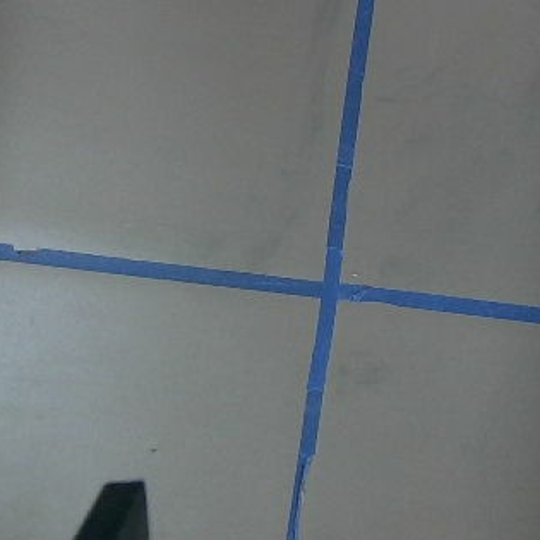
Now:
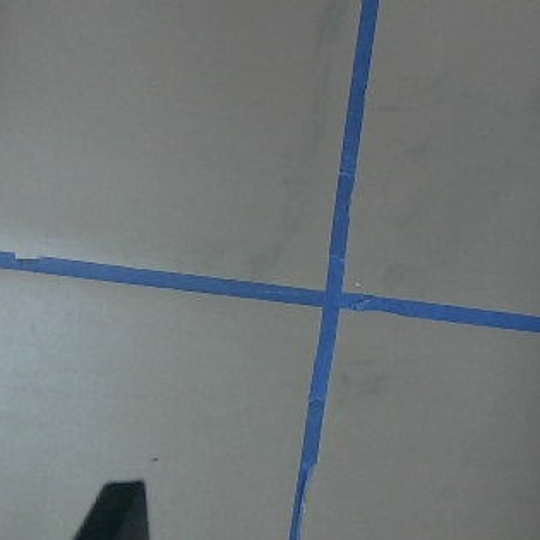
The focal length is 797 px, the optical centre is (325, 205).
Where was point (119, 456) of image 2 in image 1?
[117, 446]
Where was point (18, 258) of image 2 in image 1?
[16, 249]
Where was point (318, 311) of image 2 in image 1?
[316, 302]
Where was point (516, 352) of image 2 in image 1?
[514, 342]
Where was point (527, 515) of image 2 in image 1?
[524, 504]
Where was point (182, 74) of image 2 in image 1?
[180, 66]
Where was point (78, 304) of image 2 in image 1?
[76, 295]
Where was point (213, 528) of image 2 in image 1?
[212, 518]
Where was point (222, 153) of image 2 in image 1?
[219, 144]
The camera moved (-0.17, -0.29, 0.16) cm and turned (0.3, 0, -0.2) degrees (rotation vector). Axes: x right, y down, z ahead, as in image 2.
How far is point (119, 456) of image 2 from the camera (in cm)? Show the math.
Match in image 1: (117, 446)
Lens distortion: small
With the camera's turn undone = (117, 446) rotated by (-0.3, 0, 0.2) degrees = (116, 450)
Parallax in y = 450 - 456 = -6 px, too small to triangulate
Depth by eye ≈ 48.1 cm
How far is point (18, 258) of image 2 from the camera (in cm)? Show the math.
Match in image 1: (16, 249)
Lens distortion: small
With the camera's turn undone = (16, 249) rotated by (-0.3, 0, 0.2) degrees = (16, 252)
Parallax in y = 252 - 258 = -6 px, too small to triangulate
Depth by eye ≈ 47.2 cm
